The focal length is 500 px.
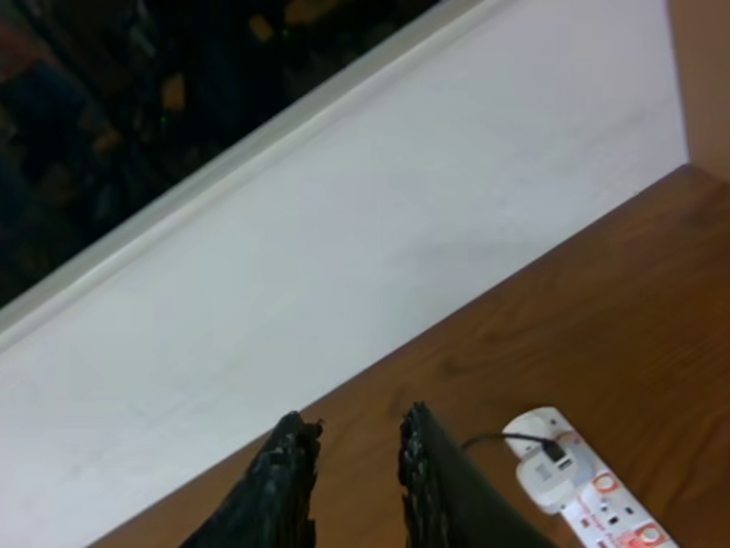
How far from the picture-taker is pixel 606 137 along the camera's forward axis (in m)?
0.674

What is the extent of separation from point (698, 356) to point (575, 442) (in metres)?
0.171

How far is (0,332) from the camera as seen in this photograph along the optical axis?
0.550 meters

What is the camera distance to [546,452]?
496mm

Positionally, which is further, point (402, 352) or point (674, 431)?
point (402, 352)

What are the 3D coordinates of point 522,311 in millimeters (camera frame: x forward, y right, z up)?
(702, 220, -52)

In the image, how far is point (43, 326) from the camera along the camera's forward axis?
55.6cm

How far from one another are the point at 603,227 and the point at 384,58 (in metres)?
0.417

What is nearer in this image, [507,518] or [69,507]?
[507,518]

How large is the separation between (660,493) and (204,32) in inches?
61.42

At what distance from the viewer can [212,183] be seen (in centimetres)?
54.2

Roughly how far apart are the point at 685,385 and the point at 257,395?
535 millimetres

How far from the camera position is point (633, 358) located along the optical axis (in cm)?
58.9

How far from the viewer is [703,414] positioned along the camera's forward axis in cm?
51.9

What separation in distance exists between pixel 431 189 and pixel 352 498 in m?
0.406

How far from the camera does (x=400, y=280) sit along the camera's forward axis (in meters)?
0.692

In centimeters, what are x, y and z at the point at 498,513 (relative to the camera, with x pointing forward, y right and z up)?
(6.2, 1.6, -3.0)

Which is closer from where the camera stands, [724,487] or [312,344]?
[724,487]

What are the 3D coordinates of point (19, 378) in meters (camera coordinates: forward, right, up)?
(0.578, -0.422, -0.127)

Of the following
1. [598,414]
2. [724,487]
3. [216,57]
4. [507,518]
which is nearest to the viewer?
[507,518]

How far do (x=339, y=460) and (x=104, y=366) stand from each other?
333mm

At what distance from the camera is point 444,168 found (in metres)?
0.618

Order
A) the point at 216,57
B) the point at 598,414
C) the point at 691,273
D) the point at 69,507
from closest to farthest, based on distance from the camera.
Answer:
the point at 598,414, the point at 691,273, the point at 69,507, the point at 216,57
